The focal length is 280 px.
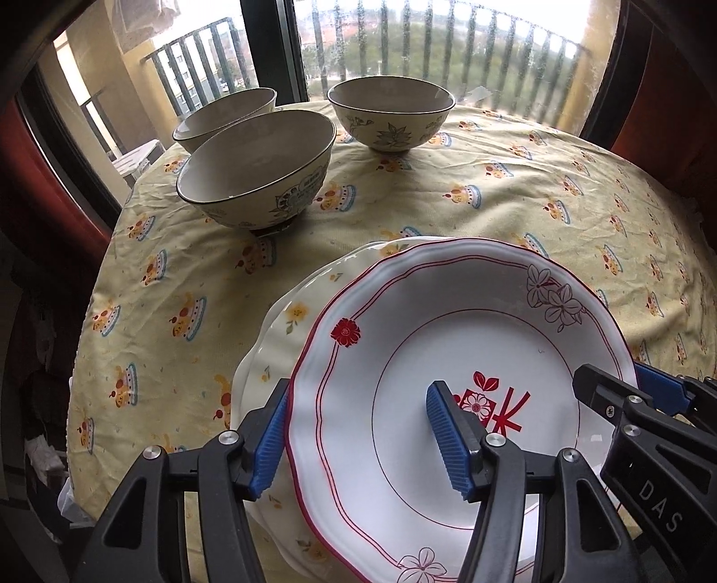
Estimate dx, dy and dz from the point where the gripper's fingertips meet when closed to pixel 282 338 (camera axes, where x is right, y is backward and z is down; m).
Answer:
(-0.040, -0.006, -0.022)

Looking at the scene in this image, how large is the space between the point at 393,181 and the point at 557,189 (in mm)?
206

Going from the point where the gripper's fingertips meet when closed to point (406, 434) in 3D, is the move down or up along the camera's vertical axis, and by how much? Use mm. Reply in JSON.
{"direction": "down", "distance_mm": 21}

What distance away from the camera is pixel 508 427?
4.57 inches

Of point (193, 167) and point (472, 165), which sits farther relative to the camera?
point (472, 165)

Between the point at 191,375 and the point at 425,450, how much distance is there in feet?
0.535

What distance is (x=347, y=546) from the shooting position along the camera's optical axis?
7.2 cm

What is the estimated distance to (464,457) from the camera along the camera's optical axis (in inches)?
2.82

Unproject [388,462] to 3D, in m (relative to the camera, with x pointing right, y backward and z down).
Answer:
(0.012, -0.111, 0.067)

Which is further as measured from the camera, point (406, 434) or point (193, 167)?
point (193, 167)

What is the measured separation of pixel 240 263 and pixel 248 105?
0.753ft

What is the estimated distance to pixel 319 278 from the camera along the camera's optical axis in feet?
0.492

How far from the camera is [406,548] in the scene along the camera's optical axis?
81mm

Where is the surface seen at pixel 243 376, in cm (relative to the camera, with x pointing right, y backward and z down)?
(-6.2, -13.3, 3.3)

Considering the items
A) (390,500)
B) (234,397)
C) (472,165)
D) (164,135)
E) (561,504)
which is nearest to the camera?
(561,504)

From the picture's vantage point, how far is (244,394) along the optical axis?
12.5 cm

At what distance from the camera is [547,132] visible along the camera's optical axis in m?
0.304

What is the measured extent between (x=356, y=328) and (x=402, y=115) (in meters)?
0.185

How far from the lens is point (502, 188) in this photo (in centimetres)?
23.5

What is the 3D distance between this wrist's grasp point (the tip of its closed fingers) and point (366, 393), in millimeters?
11

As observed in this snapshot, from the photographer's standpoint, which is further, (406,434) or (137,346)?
(137,346)

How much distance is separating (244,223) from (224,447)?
15.1 centimetres

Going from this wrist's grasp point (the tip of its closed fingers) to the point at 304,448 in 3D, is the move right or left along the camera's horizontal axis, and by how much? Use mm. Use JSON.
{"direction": "left", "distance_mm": 21}

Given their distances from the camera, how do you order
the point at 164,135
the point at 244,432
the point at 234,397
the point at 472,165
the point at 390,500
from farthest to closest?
the point at 164,135 → the point at 472,165 → the point at 234,397 → the point at 390,500 → the point at 244,432

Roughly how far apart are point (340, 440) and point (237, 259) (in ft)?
0.552

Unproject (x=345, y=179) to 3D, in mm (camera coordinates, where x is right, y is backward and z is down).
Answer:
(-16, -244, -129)

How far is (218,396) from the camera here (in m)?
0.163
